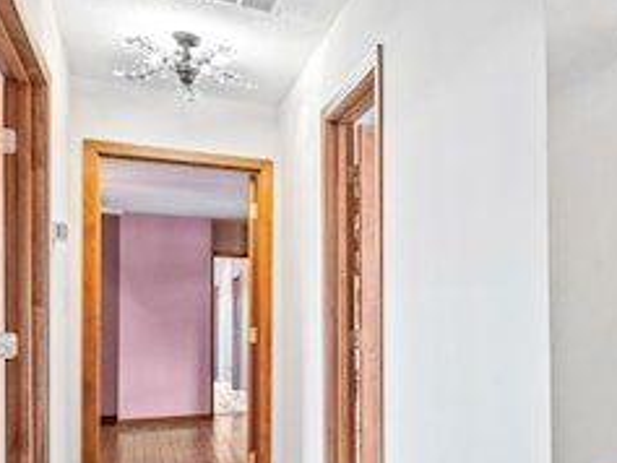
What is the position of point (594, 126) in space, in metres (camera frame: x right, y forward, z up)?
(0.64, 1.58, 0.24)

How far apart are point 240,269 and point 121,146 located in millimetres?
6686

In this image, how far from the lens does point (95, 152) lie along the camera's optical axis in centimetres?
425

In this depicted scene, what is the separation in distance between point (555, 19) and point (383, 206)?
1146 mm

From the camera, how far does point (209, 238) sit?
9.10m

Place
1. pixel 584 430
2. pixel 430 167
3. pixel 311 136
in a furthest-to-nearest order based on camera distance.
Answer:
pixel 311 136
pixel 430 167
pixel 584 430

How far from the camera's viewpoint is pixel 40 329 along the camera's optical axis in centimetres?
304

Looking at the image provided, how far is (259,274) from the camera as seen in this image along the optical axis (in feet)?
14.6

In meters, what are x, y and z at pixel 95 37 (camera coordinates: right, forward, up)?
(-0.87, 3.77, 0.82)

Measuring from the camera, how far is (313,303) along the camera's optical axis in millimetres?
3582

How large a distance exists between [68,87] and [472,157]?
2768mm

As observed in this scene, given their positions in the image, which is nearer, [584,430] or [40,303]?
[584,430]

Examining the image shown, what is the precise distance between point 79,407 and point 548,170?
3216 mm

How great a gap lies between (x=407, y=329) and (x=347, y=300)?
37.3 inches

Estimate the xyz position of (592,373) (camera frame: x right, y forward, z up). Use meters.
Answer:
(0.62, 1.50, -0.31)

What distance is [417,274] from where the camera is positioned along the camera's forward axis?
7.44ft

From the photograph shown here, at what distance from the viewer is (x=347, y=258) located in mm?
3300

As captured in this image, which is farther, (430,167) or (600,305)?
(430,167)

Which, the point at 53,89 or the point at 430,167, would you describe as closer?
the point at 430,167

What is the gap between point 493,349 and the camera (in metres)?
1.74

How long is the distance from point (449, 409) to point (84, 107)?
117 inches

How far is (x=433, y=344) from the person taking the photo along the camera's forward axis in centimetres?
212

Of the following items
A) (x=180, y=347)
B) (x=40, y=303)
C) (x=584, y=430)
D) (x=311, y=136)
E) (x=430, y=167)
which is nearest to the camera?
(x=584, y=430)
